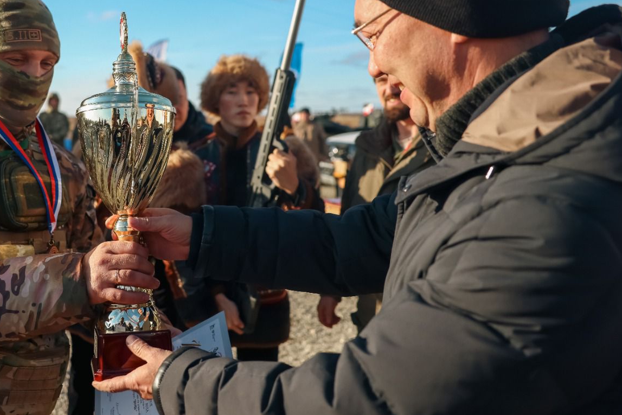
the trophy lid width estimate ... 0.2 metres.
